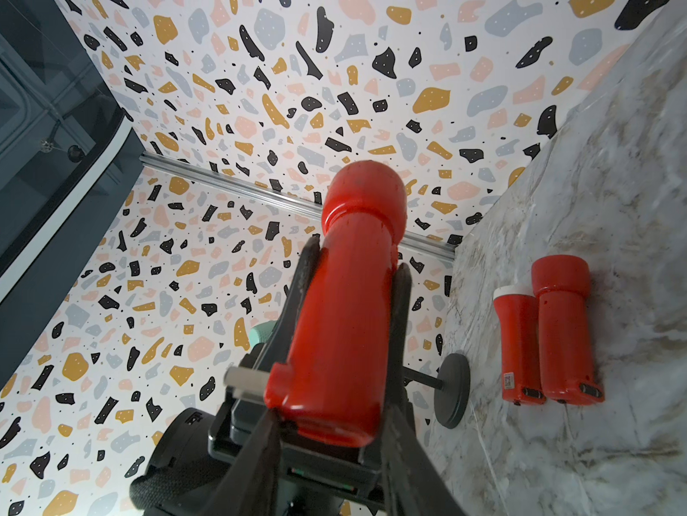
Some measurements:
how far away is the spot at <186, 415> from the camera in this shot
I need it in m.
0.203 m

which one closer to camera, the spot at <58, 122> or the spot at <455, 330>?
The spot at <455, 330>

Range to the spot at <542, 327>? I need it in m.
0.279 m

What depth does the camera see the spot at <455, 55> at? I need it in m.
0.422 m

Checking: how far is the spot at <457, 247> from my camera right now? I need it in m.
0.737 m

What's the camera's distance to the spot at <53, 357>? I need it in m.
0.670 m

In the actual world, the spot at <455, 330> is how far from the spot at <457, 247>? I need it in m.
0.223 m

